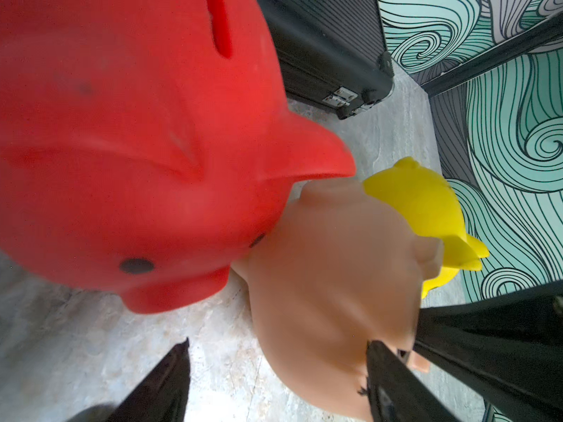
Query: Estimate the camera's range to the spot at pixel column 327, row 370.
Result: 10.6 centimeters
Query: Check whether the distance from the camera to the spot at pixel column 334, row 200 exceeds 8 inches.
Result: no
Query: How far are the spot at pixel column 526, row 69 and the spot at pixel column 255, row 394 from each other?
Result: 80.6 centimeters
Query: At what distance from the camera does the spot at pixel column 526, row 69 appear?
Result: 54.8 centimeters
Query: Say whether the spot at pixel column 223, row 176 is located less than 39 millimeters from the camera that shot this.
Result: no
